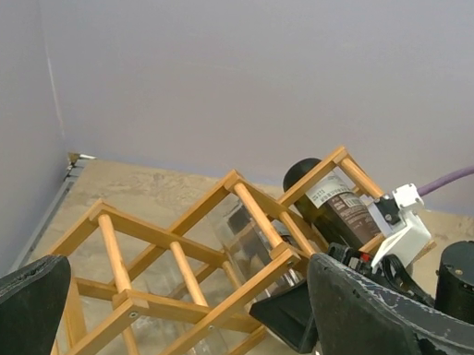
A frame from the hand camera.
Prompt: Tell me how far the end effector's fingertips are from the wooden rack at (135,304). Tell me briefly.
Response: I estimate 19.1 cm.

Prompt: How far should the hand move laterally to line up with the dark bottle? Tell me briefly.
Response: I'd say 16.5 cm to the right.

Prompt: How far should the end effector advance along its axis to be level with the dark bottle? Tell me briefly.
Response: Around 24.8 cm forward.

